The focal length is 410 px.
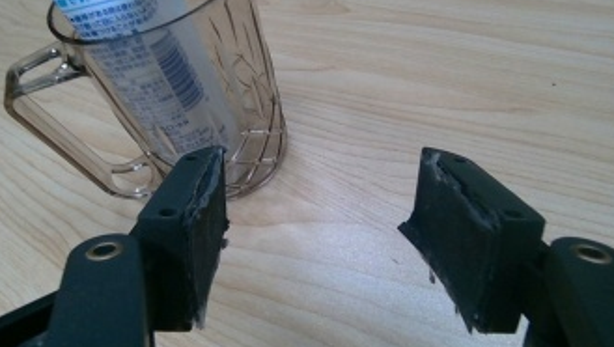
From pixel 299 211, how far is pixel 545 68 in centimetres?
15.8

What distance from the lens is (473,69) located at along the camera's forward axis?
23.4cm

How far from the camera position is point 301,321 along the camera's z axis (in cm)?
16.3

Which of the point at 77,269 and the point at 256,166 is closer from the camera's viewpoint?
the point at 77,269

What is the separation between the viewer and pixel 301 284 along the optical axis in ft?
0.563

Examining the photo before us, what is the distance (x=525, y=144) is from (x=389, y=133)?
0.064 meters

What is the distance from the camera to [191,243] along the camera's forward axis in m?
0.073

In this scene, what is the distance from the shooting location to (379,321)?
15.8 cm

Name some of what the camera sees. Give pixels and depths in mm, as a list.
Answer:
- tube (125, 25): 125 mm
- mug (241, 118): 170 mm

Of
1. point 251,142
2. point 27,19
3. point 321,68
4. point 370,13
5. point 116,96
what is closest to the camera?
point 116,96

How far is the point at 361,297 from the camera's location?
0.541 ft

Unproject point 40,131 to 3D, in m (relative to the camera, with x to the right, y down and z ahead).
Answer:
(-0.107, -0.017, 0.157)

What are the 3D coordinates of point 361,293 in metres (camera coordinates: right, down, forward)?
(0.022, 0.048, 0.166)

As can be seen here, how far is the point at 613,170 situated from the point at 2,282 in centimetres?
29.1

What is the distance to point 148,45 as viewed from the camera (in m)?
0.125

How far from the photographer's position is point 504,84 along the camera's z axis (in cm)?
22.3

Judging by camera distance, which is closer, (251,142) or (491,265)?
(491,265)

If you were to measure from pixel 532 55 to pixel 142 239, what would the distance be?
0.240 meters
